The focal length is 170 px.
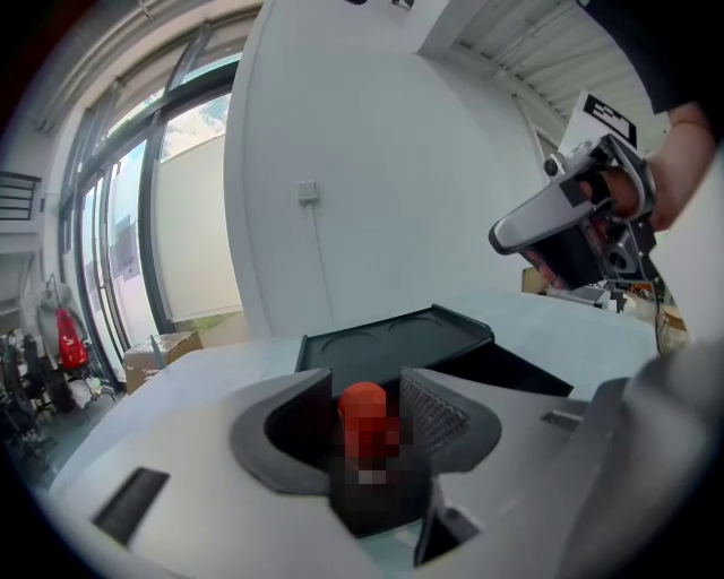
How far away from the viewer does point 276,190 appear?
635 mm

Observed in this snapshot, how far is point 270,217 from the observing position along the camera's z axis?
652 millimetres

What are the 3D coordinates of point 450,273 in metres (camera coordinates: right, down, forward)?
(0.462, -0.078, 0.853)

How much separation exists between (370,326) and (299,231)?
0.58 m

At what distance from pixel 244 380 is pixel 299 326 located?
477 mm

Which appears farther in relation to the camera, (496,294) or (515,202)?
(515,202)

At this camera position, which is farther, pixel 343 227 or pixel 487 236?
pixel 487 236

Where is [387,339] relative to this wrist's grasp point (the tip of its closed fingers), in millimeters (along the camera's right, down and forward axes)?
(25, 21, 125)

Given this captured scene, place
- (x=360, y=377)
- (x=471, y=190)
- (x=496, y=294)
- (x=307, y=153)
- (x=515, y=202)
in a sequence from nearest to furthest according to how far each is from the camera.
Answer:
(x=360, y=377) → (x=496, y=294) → (x=307, y=153) → (x=471, y=190) → (x=515, y=202)

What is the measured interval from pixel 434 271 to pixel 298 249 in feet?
2.18

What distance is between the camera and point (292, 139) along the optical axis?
23.66 inches

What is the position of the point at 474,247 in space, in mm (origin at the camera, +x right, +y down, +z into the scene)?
(626, -231, 859)

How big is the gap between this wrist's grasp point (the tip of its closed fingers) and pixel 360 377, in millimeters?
72

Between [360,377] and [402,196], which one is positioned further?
[402,196]

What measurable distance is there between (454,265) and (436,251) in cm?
13.8

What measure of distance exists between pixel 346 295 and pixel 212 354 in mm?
559

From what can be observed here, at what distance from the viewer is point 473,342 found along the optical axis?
184 millimetres

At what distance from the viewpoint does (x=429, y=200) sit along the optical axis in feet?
2.52

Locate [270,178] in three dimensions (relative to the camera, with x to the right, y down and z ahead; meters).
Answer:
(-0.410, -0.482, 0.620)

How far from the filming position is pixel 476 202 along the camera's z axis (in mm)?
820

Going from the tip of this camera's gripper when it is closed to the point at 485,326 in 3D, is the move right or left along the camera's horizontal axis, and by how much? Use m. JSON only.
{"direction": "right", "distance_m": 0.149}

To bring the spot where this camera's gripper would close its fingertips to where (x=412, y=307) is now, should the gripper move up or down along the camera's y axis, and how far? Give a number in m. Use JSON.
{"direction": "down", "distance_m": 0.044}

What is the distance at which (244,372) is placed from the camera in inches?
11.98

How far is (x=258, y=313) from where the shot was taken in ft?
2.25

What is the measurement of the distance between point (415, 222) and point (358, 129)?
53.9cm

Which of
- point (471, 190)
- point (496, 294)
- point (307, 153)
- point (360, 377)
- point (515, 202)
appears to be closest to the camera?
point (360, 377)

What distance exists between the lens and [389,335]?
24.7 centimetres
